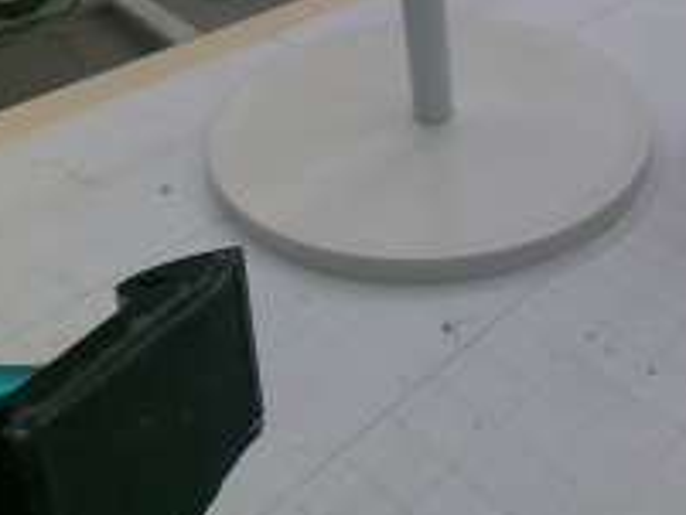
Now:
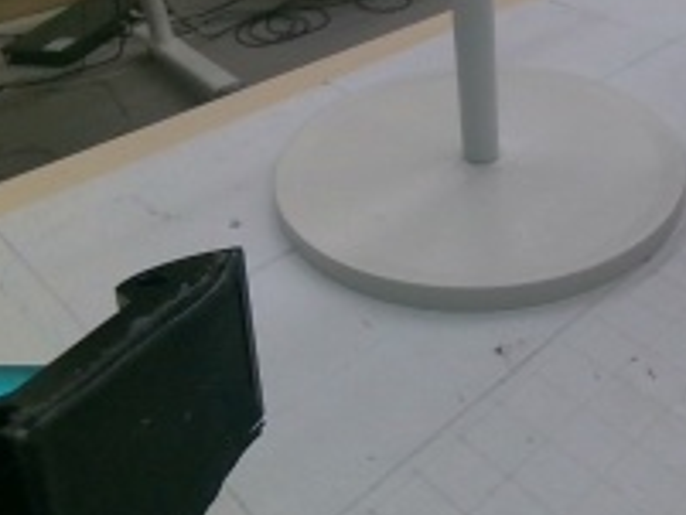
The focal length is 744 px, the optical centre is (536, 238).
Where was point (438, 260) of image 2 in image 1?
[382, 230]
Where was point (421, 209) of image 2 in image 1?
[366, 173]
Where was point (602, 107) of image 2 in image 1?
[565, 62]
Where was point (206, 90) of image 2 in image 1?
[166, 44]
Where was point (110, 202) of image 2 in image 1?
[28, 167]
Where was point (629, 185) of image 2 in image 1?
[591, 147]
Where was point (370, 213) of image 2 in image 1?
[310, 177]
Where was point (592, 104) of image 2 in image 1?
[554, 58]
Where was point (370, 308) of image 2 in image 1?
[308, 282]
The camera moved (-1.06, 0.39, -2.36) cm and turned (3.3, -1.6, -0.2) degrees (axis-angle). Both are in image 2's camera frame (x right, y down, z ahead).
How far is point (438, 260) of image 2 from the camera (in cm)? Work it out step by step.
In image 1: (382, 230)
Lens distortion: small
Without the rotation = (382, 230) rotated by (-3.3, 1.6, 0.2) degrees = (403, 272)
Parallax in x = 403 - 438 = -35 px
Pixels from centre = 403 - 536 = -133 px
Depth = (focal length · move right - pixels from centre · move ahead) / parallax = (744 · (-1.06) - (-133) · (-2.36)) / (-35) = (-788.64 - 313.88) / (-35) = -1102.52 / (-35) = 31.5 cm
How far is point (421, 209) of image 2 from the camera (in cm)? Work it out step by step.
In image 1: (366, 173)
Lens distortion: small
Without the rotation = (366, 173) rotated by (-3.3, 1.6, 0.2) degrees = (388, 216)
Parallax in x = 388 - 421 = -33 px
Pixels from centre = 388 - 536 = -148 px
Depth = (focal length · move right - pixels from centre · move ahead) / parallax = (744 · (-1.06) - (-148) · (-2.36)) / (-33) = (-788.64 - 349.28) / (-33) = -1137.92 / (-33) = 34.5 cm
